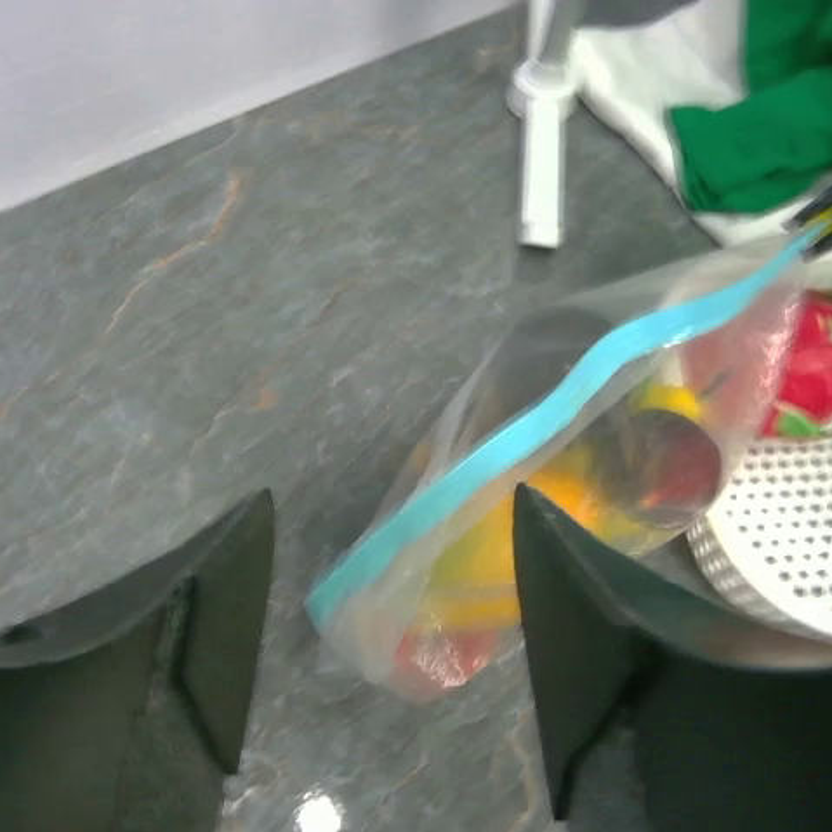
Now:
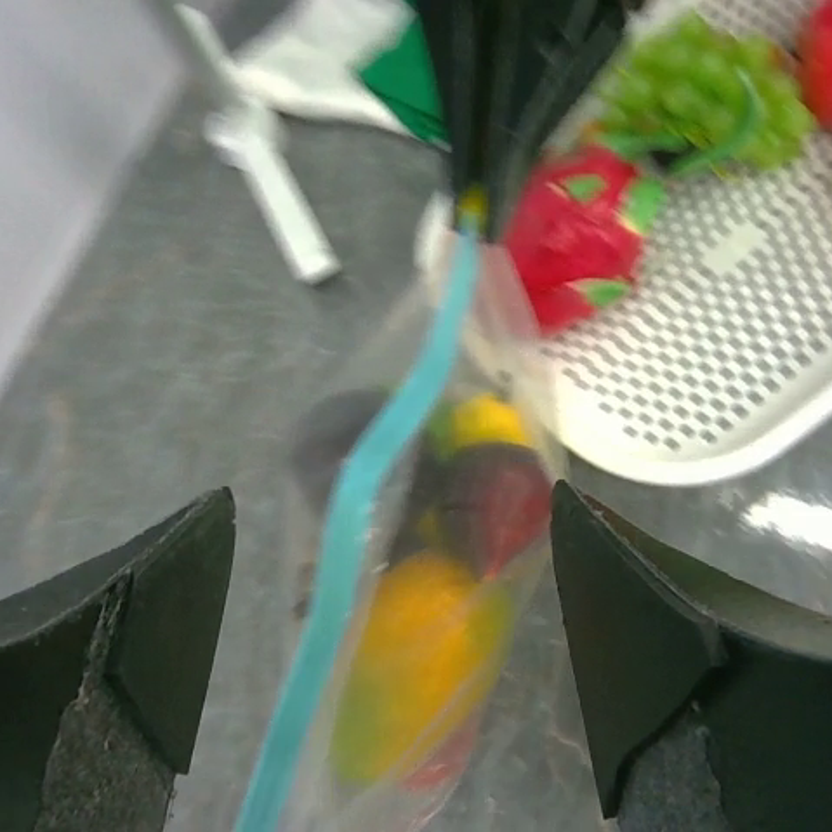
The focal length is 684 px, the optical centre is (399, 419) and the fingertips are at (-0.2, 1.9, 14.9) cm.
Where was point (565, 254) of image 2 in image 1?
[790, 375]
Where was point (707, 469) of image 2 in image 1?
[813, 616]
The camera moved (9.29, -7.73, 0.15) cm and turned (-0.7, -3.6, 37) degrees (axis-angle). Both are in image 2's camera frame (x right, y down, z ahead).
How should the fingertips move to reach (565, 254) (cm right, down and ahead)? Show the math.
Match in image 1: (790, 375)
Lens distortion: small
Corrected for the turn = (790, 375) rotated by (0.7, 3.6, -37) degrees = (734, 116)
Shift in x = 734 - 565 = 169 px
Pixels from centre = 734 - 399 = 335 px
Depth = (focal length × move right - pixels from centre × move ahead) / shift = (684 × 9.29 - 335 × 0.15) / 169 = (6354.36 - 50.25) / 169 = 6304.11 / 169 = 37.3 cm
Right of the camera = (x - centre x) × depth / focal length = (565 - 399) × 37.3 / 684 = 9.1 cm
Down from the camera = (y - centre y) × depth / focal length = (254 - 419) × 37.3 / 684 = -9.0 cm
From the fingertips = (right, down, depth) - fingertips = (9.1, -9.0, 37.3) - (-0.2, 1.9, 14.9) = (9.3, -10.9, 22.4) cm
Between the fingers? no
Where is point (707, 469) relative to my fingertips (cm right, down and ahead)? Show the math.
Match in image 1: (813, 616)
Lens distortion: small
Corrected for the turn = (813, 616) rotated by (0.7, 3.6, -37) degrees = (906, 301)
Shift in x = 906 - 707 = 199 px
Pixels from centre = 906 - 399 = 507 px
Depth = (focal length × move right - pixels from centre × move ahead) / shift = (684 × 9.29 - 507 × 0.15) / 199 = (6354.36 - 76.05) / 199 = 6278.31 / 199 = 31.5 cm
Right of the camera = (x - centre x) × depth / focal length = (707 - 399) × 31.5 / 684 = 14.2 cm
Down from the camera = (y - centre y) × depth / focal length = (469 - 419) × 31.5 / 684 = 2.3 cm
From the fingertips = (right, down, depth) - fingertips = (14.2, 2.3, 31.5) - (-0.2, 1.9, 14.9) = (14.4, 0.4, 16.6) cm
Between the fingers? no
